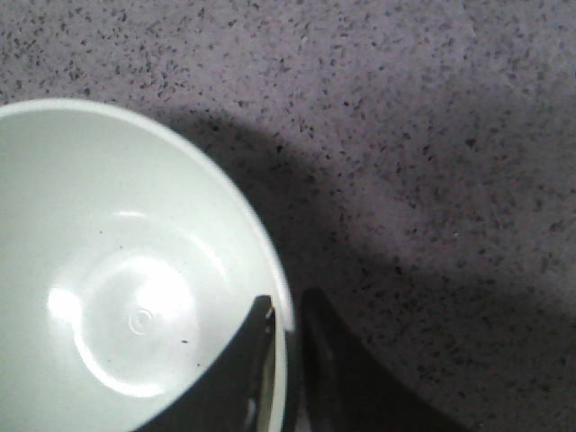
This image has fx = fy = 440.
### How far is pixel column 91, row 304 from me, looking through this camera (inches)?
In camera coordinates, pixel column 91, row 304 has a depth of 6.4 in.

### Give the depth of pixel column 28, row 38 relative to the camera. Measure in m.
Along the camera's viewing axis, pixel column 28, row 38 is 0.188 m out.

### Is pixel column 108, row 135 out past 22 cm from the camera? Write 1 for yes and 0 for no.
0

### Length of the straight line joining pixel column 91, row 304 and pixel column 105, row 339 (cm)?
The vector from pixel column 91, row 304 to pixel column 105, row 339 has a length of 1.4 cm.

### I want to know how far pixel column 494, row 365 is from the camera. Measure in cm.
The z-distance from the camera to pixel column 494, row 365 is 14.6 cm.

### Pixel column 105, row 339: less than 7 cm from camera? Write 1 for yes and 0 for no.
0

